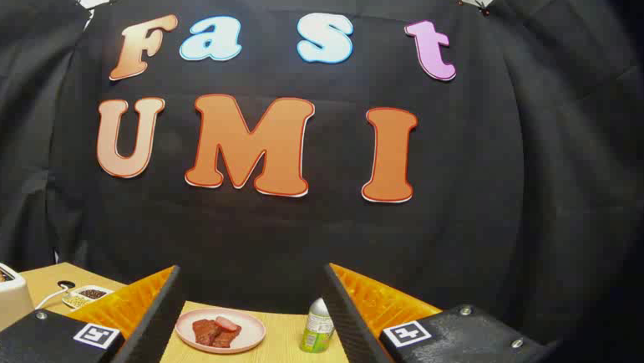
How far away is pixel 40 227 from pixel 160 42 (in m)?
1.029

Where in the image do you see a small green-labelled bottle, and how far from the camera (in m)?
(316, 329), 0.445 m

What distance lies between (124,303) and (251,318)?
0.576m

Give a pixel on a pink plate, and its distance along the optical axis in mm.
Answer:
[249,324], 546 mm

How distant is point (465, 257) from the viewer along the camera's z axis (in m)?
0.785

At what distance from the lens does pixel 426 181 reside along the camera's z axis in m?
0.796

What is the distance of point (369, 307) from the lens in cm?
10.5

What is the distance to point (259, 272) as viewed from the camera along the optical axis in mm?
741

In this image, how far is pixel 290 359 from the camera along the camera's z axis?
0.431 meters

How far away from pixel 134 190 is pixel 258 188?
17.02 inches

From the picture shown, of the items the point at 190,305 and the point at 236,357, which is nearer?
the point at 236,357

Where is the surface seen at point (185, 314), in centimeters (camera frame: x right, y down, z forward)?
(-29.1, 36.6, 51.0)

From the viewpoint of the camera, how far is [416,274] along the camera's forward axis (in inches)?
30.30

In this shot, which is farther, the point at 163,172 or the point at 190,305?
the point at 163,172

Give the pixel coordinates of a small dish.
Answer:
[88,296]

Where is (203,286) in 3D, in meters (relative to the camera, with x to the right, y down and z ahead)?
(-0.341, 0.382, 0.731)

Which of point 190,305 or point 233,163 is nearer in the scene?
point 190,305

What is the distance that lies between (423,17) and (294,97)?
75.6 cm

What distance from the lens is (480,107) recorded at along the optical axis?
852 millimetres

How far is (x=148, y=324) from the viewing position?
0.243 feet
